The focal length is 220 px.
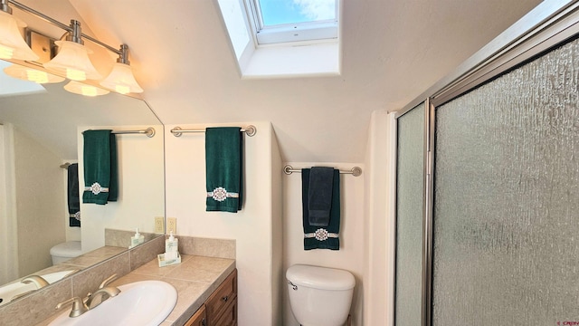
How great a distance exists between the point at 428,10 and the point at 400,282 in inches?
50.3

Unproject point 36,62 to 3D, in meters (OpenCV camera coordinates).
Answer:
(-1.09, -0.43, 0.96)

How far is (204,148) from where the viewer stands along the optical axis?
1574 millimetres

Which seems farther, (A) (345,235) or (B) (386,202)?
(A) (345,235)

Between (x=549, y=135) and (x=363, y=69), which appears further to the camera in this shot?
(x=363, y=69)

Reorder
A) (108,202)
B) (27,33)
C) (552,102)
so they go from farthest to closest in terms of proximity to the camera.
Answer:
1. (108,202)
2. (27,33)
3. (552,102)

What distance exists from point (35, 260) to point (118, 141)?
0.74 metres

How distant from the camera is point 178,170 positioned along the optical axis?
5.35 feet

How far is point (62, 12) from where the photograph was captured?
100 cm

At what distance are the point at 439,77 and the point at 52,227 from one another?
198 cm

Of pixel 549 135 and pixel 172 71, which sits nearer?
pixel 549 135

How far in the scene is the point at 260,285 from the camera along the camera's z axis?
5.16ft

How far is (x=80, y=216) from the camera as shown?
1.16 m

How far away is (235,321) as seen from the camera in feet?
5.16

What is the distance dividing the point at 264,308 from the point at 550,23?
6.02ft

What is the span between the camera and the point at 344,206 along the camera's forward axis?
5.94ft

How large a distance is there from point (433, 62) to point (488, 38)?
19cm

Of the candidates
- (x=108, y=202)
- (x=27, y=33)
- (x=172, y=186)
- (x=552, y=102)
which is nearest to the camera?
(x=552, y=102)

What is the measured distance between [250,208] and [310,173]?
530 millimetres

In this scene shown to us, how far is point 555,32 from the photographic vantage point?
0.33 metres

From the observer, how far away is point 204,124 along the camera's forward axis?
1.57m

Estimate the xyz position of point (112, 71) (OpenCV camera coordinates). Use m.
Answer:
(-0.89, -0.46, 1.12)

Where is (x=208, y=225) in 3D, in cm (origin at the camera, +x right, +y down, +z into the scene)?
(-59, 45, 162)
